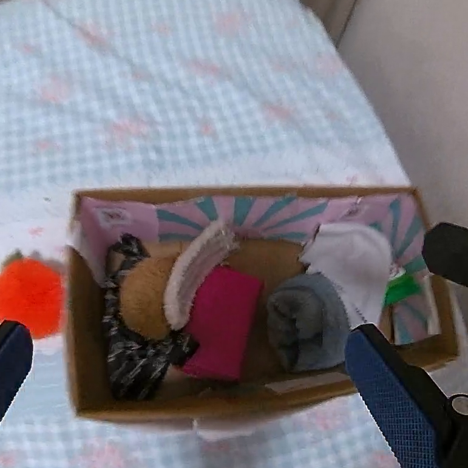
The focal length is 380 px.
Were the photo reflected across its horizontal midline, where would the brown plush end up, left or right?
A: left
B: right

A

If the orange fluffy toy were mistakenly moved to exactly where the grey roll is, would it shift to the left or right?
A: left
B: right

B

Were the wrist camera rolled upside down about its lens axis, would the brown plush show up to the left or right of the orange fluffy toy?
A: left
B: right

A

